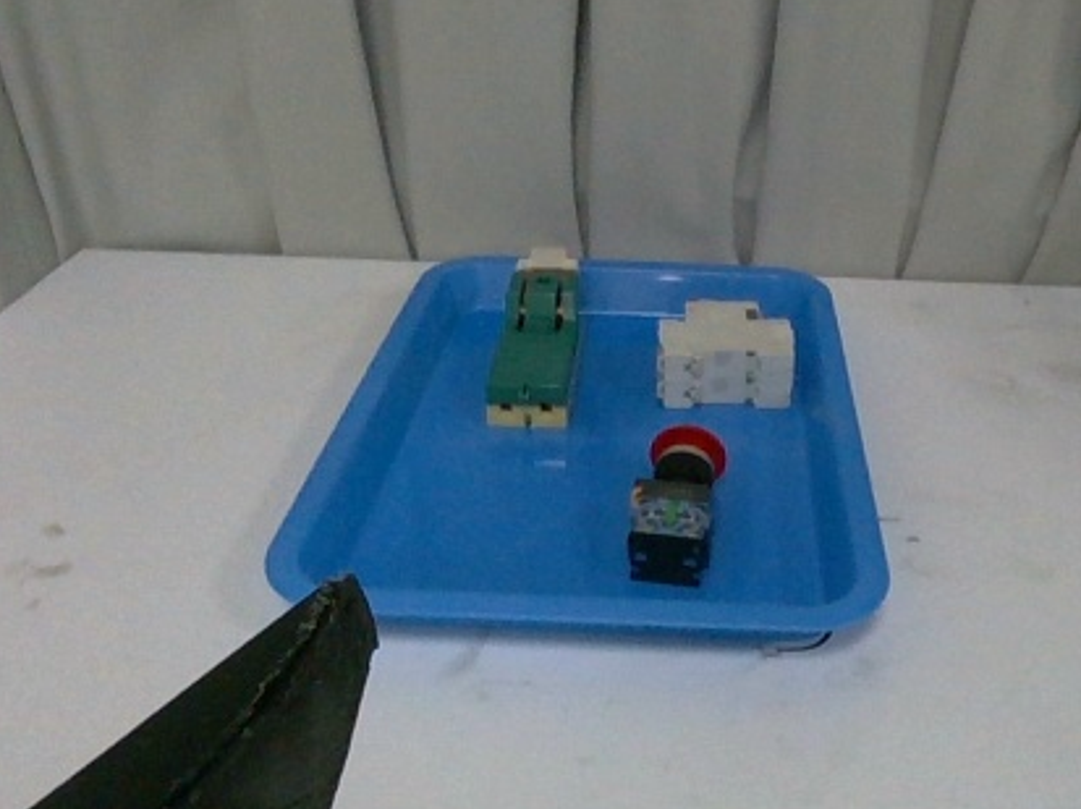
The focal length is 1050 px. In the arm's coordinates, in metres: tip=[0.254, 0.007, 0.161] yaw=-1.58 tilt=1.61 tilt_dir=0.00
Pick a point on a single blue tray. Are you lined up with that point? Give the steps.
Single blue tray: at (420, 514)
Spot straight below the gripper: below the image
Error right in the image ≈ -0.129 m
Error up in the image ≈ 0.337 m
Image right, in the arm's axes = (cos(yaw), sin(yaw)) = (cos(-1.58), sin(-1.58)) = (-0.009, -1.000)
Image up, in the arm's axes = (-sin(yaw), cos(yaw)) = (1.000, -0.009)
Move = error right × image right + error up × image up = -0.129 × (-0.009, -1.000) + 0.337 × (1.000, -0.009) = (0.338, 0.126) m
New position = tip + move = (0.254, 0.007) + (0.338, 0.126) = (0.592, 0.133) m
Length of the move = √(0.338² + 0.126²) = 0.361 m
Lined up (within 0.02 m)? 0.361 ≥ 0.02, so no
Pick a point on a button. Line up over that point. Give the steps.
Button: at (676, 509)
Spot straight below the gripper: below the image
Error right in the image ≈ -0.005 m
Error up in the image ≈ 0.306 m
Image right, in the arm's axes = (cos(yaw), sin(yaw)) = (cos(-1.58), sin(-1.58)) = (-0.009, -1.000)
Image up, in the arm's axes = (-sin(yaw), cos(yaw)) = (1.000, -0.009)
Move = error right × image right + error up × image up = -0.005 × (-0.009, -1.000) + 0.306 × (1.000, -0.009) = (0.306, 0.002) m
New position = tip + move = (0.254, 0.007) + (0.306, 0.002) = (0.560, 0.009) m
Length of the move = √(0.306² + 0.002²) = 0.306 m
Lined up to begin with (within 0.02 m)? 0.306 ≥ 0.02, so no
